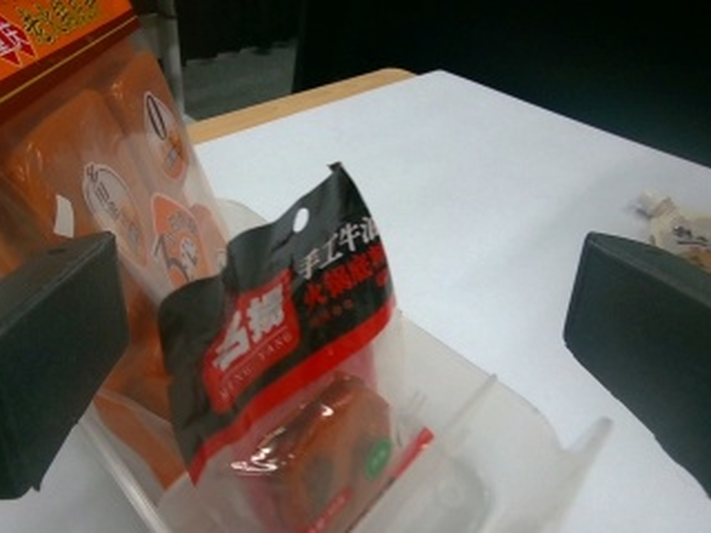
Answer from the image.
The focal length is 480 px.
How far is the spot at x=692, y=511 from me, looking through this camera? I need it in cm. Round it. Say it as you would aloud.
twenty-four centimetres
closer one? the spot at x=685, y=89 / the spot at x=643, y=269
the spot at x=643, y=269
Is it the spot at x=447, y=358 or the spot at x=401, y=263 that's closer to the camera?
the spot at x=447, y=358
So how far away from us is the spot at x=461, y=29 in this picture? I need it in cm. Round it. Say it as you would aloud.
one hundred seventeen centimetres
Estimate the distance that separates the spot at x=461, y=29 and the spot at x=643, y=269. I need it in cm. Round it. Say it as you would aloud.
one hundred twenty-five centimetres
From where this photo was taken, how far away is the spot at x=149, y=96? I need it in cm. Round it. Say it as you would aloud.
nineteen centimetres
